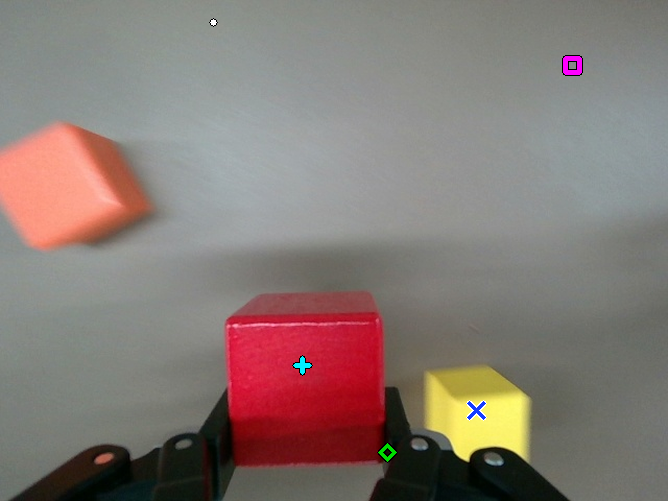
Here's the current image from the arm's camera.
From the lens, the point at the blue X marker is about 24.9 centimetres away.
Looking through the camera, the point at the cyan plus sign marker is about 12.9 centimetres away.
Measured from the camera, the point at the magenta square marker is 27.8 centimetres away.
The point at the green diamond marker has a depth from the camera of 12.7 centimetres.
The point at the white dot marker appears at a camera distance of 24.6 centimetres.
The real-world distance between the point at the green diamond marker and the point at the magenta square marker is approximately 28.7 centimetres.
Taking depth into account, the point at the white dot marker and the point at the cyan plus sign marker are 22.3 centimetres apart.
